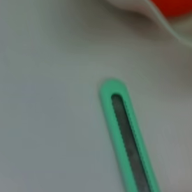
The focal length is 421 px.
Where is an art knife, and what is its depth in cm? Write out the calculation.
Position in the image: (133, 165)
Opposite edges: (118, 166), (149, 158)
Apparent size = sqrt((149 - 118)**2 + (166 - 158)**2) = 32 px
True size ~ 1.6 cm
Depth = focal length * true size / apparent size = 421 * 1.6 / 32 = 21.1 cm
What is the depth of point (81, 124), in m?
0.230
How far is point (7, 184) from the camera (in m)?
0.211
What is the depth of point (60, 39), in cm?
25.8
